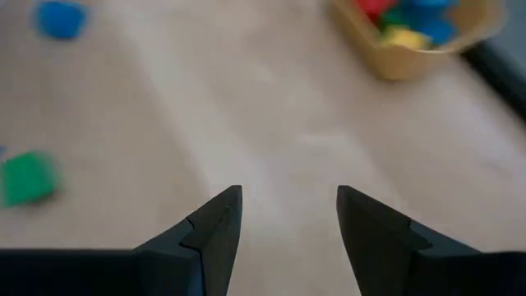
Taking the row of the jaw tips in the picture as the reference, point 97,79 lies above it.
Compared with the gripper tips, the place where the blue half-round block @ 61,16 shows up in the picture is higher.
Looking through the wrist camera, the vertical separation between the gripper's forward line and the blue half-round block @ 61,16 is 0.09 m up.
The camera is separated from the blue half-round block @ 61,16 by 0.26 m.
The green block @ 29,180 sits 0.21 m from the gripper's fingertips.
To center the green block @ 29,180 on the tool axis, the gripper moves 0.19 m left and 0.04 m down.
